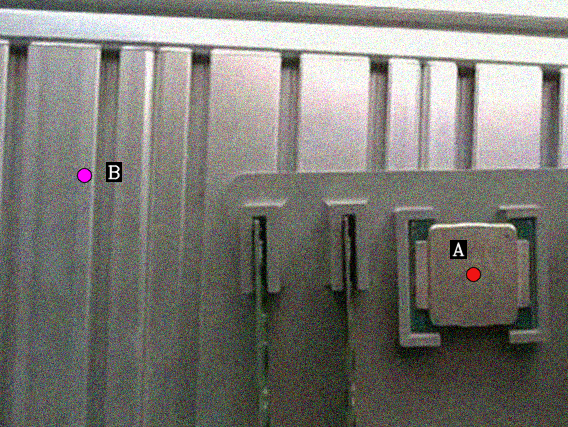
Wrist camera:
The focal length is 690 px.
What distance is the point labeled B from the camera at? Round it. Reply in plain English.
The scene depth at the point labeled B is 31 centimeters.

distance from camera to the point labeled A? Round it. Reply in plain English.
In camera coordinates, the point labeled A has a depth of 28 centimeters.

